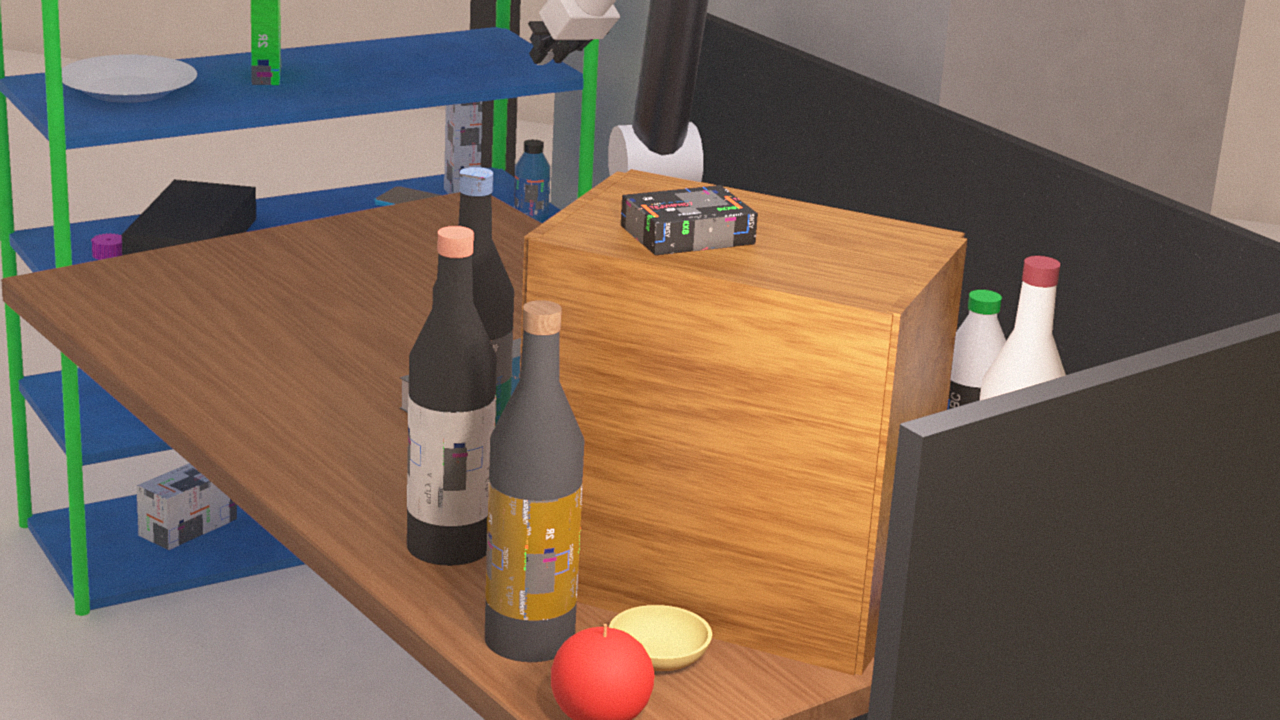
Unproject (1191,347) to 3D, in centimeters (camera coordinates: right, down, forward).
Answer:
(35.4, -0.8, 146.4)

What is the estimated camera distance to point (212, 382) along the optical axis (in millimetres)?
2341

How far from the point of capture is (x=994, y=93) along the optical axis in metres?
2.913

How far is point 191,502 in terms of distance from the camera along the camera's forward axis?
337.7 cm

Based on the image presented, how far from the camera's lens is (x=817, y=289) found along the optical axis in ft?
5.885

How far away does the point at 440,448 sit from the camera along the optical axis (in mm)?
1971

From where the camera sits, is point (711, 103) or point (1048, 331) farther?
point (711, 103)

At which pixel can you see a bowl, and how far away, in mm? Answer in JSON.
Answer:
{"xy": [666, 634], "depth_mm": 1917}

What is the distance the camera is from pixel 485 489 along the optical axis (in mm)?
2007

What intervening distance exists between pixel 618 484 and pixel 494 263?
11.38 inches

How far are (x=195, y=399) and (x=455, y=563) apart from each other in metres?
0.427

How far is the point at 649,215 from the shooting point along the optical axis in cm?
184.5

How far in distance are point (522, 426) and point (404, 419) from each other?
502 millimetres

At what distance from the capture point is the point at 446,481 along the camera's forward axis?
6.508 ft

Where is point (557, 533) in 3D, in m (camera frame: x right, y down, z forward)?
(-0.066, 0.140, 1.835)

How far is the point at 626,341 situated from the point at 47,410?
5.349ft

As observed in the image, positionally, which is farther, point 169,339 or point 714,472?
point 169,339

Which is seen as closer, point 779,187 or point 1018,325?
point 1018,325
